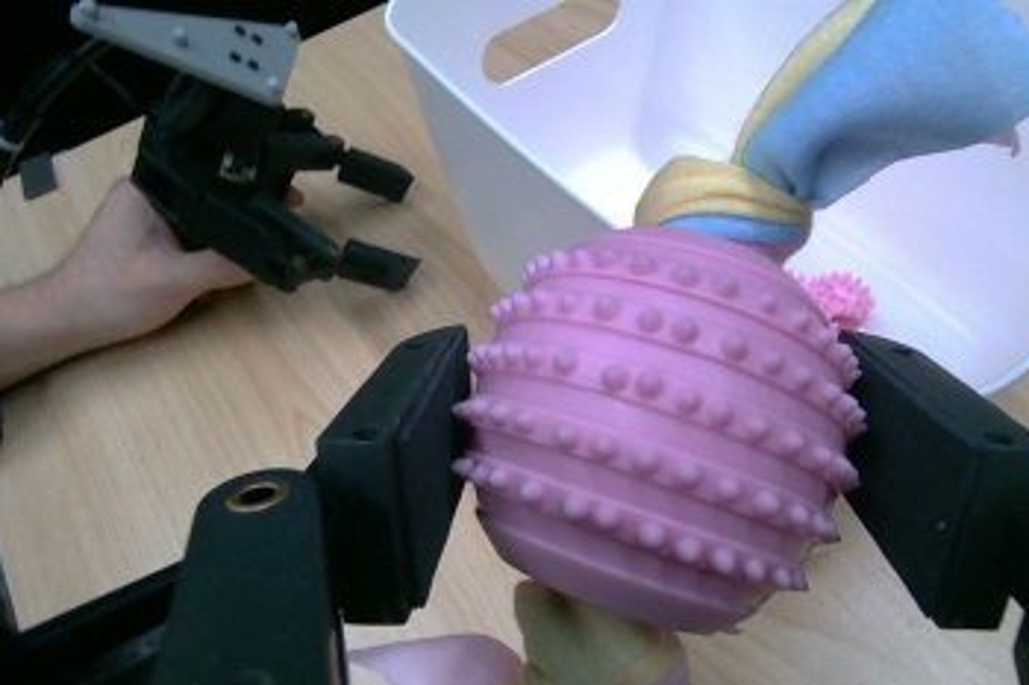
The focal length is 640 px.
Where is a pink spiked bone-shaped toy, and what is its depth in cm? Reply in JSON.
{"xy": [662, 413], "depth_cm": 7.1}
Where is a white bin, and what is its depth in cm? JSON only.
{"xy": [992, 242], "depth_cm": 28.0}
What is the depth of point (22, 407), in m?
0.338
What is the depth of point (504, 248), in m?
0.277
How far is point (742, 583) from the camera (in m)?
0.073
